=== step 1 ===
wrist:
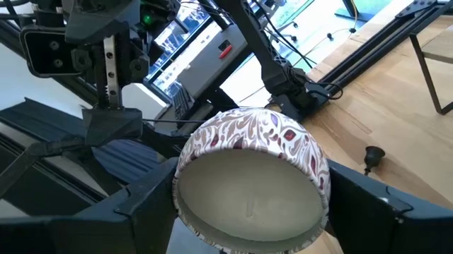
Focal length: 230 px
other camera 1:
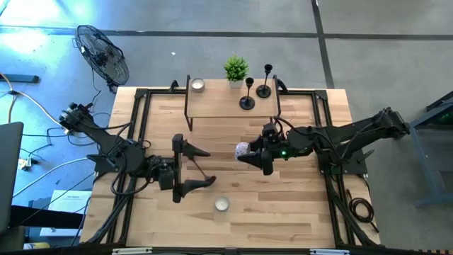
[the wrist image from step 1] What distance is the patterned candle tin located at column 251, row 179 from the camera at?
about 4 inches
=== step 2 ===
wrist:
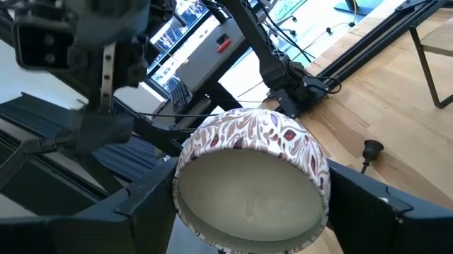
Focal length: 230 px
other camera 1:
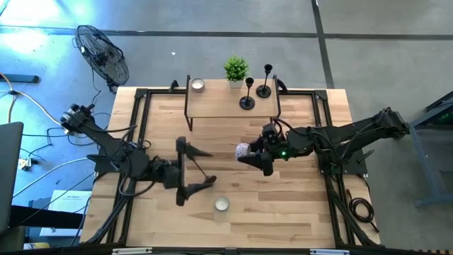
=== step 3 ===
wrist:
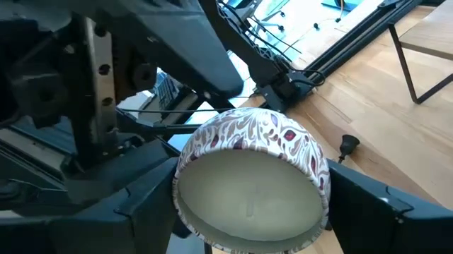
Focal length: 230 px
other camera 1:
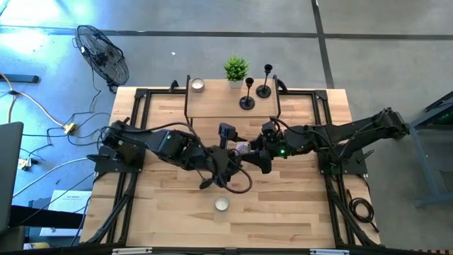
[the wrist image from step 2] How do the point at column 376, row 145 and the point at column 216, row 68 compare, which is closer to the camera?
the point at column 376, row 145
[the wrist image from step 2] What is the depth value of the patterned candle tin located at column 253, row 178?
about 4 inches
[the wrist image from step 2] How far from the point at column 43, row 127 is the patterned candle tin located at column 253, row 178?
about 121 inches
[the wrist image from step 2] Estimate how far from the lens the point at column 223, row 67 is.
about 39 inches
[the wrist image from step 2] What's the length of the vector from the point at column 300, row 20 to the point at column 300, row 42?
about 24 inches
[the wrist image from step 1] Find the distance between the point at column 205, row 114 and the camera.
about 42 inches
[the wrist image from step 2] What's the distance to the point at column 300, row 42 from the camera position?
about 113 inches
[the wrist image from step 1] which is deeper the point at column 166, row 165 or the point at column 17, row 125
the point at column 17, row 125
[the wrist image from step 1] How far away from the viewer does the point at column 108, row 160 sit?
about 109 inches
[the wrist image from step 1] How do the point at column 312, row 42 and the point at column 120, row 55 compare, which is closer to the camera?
the point at column 120, row 55
